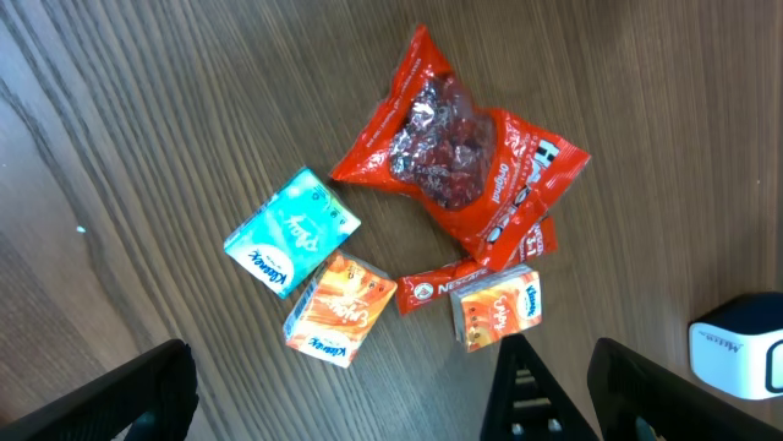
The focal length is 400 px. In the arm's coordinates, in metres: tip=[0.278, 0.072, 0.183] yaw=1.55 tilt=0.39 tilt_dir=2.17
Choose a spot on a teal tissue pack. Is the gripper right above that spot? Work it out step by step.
Teal tissue pack: pixel (291, 230)
Spot straight below the gripper: (305, 215)
Error right in the picture ≈ -0.009 m
Error up in the picture ≈ -0.010 m
Picture right, in the arm's axes = (cos(yaw), sin(yaw)) = (cos(1.55), sin(1.55)) = (0.021, 1.000)
Picture up, in the arm's axes = (-sin(yaw), cos(yaw)) = (-1.000, 0.021)
Move = error right × picture right + error up × picture up = -0.009 × (0.021, 1.000) + (-0.010) × (-1.000, 0.021) = (0.010, -0.009) m
Goal = tip + move = (0.278, 0.072) + (0.010, -0.009) = (0.288, 0.063) m
Length of the move = √(0.010² + (-0.009)²) = 0.013 m
Lined up (within 0.02 m)? 0.013 < 0.02, so yes
